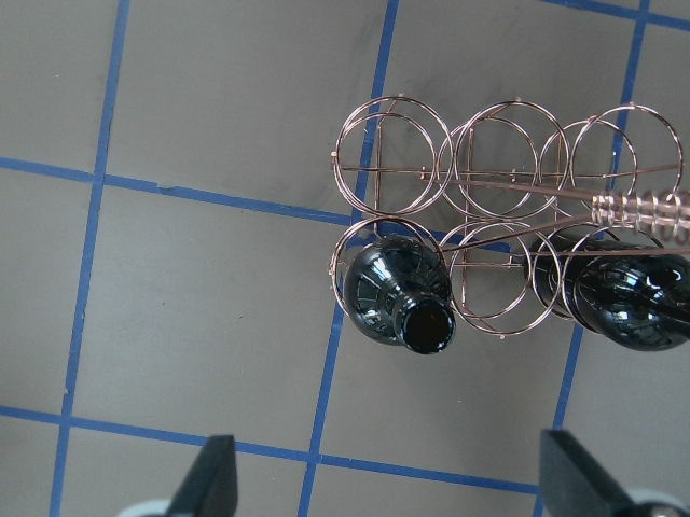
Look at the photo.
(1) How far forward is the bottle located at (386, 284), measured from the fingertips along where the gripper points? Give it in centimetres. Number only.
Solution: 14.8
(2) Does the end effector need a leftward or rightward shift to align with the bottle located at (386, 284)?
Solution: right
